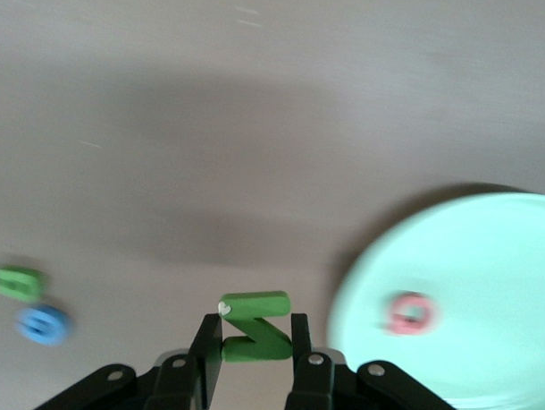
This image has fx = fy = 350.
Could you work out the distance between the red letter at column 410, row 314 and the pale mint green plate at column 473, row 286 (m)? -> 0.047 metres
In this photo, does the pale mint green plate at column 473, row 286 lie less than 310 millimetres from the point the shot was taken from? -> yes
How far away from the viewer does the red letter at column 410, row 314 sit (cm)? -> 24.3 centimetres
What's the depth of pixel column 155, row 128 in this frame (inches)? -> 8.8 inches
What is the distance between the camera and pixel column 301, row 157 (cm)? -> 22.2 centimetres
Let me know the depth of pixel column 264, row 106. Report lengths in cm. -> 21.4 centimetres
